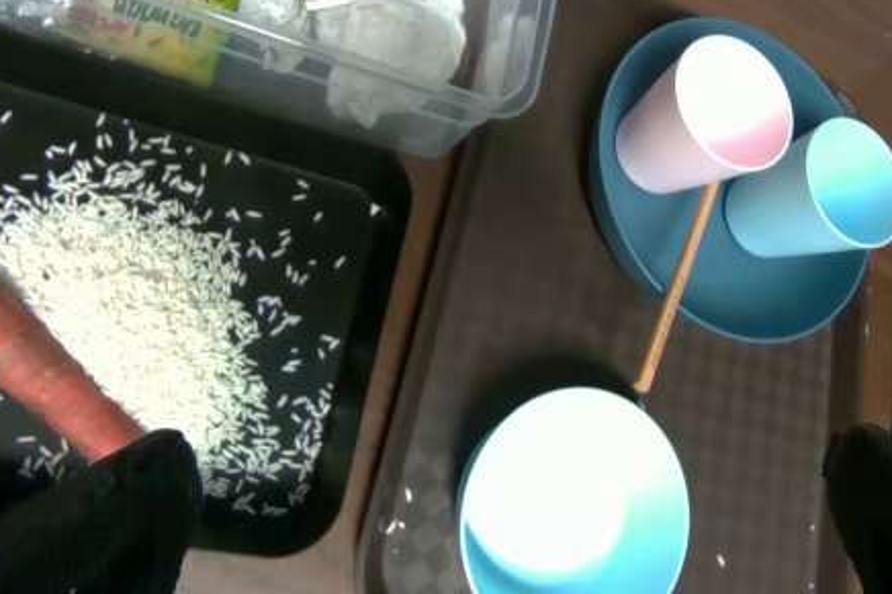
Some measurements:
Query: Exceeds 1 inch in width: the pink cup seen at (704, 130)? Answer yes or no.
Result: Yes
